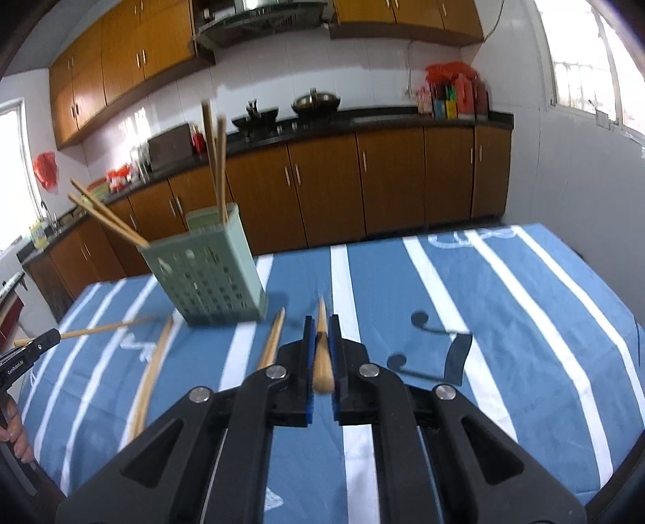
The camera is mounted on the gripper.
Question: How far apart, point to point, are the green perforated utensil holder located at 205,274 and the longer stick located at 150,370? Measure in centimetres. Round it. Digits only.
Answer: 16

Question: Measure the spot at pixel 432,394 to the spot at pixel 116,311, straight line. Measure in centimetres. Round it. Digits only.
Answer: 56

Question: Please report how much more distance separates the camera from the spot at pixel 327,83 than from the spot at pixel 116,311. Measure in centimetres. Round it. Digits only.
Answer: 111

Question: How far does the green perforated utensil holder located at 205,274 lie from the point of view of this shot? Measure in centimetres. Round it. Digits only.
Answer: 27

